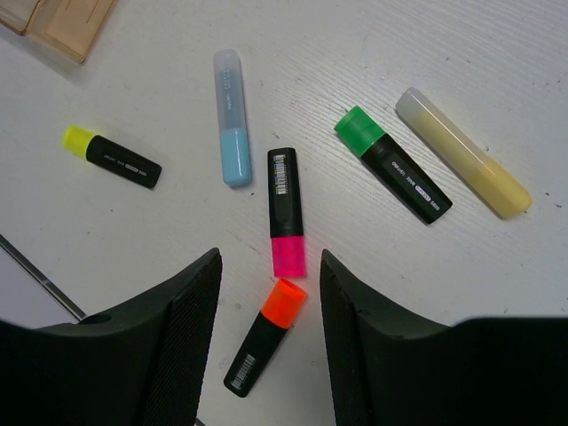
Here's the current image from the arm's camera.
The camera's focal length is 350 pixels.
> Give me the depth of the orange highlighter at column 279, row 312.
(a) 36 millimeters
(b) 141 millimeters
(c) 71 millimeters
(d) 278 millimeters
d
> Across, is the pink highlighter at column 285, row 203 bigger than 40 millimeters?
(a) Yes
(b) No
b
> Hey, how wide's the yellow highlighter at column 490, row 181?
21 millimeters
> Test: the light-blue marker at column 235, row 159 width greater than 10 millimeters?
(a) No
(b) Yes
b
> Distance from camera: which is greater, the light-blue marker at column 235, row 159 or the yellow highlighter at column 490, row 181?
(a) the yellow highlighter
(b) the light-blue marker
b
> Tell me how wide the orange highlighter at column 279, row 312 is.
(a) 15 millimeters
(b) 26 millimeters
b
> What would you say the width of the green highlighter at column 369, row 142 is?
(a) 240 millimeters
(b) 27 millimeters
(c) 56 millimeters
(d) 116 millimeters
b
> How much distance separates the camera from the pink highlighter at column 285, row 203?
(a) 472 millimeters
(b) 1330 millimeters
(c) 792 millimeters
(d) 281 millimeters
d
